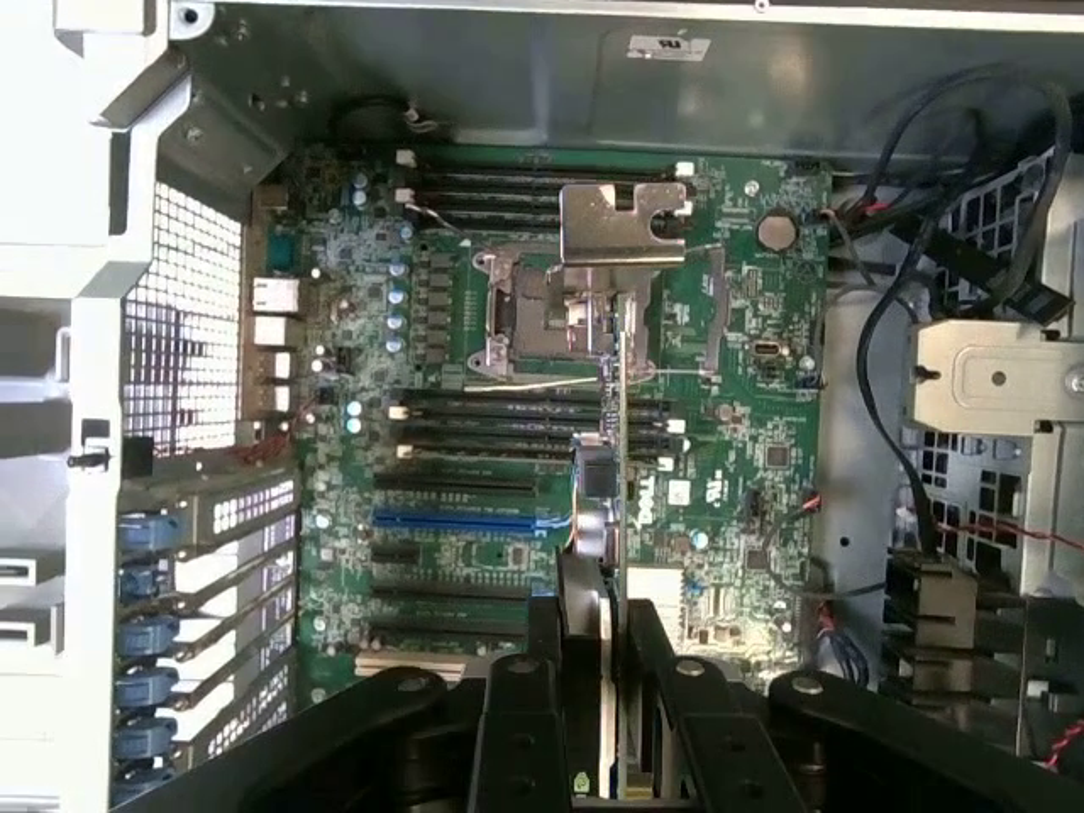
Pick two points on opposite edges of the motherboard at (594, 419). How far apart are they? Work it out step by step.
True size ≈ 28.8 cm
Edge pixels: (296, 424), (817, 416)
Size in the image = √((817 - 296)² + (424 - 416)²) = 521 px
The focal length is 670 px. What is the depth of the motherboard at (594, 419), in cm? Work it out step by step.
Distance from the camera = focal length × true size / size in the image = 670 × 28.8 / 521 = 37.0 cm
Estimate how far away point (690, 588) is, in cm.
36.7
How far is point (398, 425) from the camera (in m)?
0.37
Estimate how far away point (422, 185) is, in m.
0.36
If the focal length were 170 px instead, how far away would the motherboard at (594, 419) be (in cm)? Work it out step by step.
Distance from the camera = focal length × true size / size in the image = 170 × 28.8 / 521 = 9.4 cm
